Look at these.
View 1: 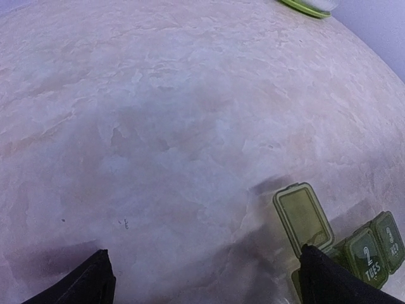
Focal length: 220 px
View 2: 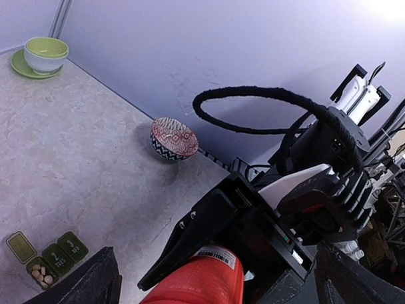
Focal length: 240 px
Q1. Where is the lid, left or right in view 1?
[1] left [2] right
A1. [2]

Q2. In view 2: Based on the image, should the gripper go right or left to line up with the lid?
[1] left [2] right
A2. [1]

